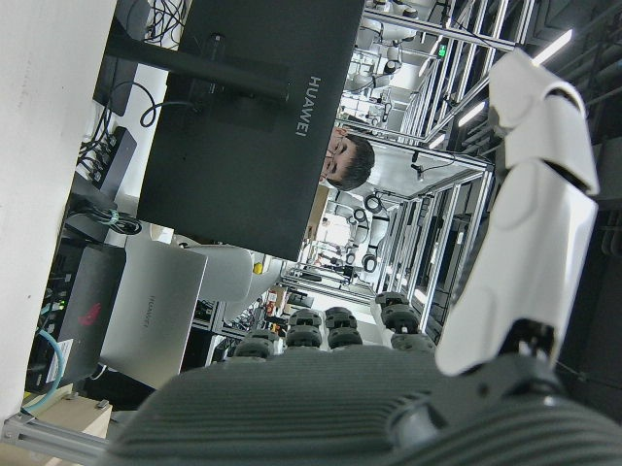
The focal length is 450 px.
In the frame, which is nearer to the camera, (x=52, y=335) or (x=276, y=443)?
(x=276, y=443)

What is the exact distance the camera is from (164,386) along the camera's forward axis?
0.106 metres

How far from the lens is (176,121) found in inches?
32.48

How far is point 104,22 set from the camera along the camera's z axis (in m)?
0.627

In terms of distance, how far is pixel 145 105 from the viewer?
37.69 inches

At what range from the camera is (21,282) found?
0.594 metres

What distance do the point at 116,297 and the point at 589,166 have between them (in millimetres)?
973

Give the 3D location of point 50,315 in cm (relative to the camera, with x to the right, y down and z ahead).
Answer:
(-42.5, 12.8, 72.9)

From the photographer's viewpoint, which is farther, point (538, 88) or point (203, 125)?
point (203, 125)

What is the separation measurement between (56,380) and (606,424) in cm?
88.0

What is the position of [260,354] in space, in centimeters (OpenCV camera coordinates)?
(-1.9, 4.5, 17.1)

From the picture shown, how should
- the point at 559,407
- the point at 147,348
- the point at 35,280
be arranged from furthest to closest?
1. the point at 147,348
2. the point at 35,280
3. the point at 559,407

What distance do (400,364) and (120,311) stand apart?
3.262ft

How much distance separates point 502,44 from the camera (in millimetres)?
2303

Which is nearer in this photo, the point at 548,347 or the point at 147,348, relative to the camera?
the point at 548,347

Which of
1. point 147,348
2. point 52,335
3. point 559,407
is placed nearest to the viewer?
point 559,407

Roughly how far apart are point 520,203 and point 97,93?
0.825m

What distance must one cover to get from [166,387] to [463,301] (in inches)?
2.78

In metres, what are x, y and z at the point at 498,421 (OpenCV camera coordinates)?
(0.032, 0.032, 0.078)

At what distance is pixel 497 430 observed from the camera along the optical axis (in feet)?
0.254

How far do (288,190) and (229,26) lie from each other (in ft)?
1.060

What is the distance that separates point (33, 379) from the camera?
2.410ft

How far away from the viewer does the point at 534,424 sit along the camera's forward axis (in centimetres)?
7.6
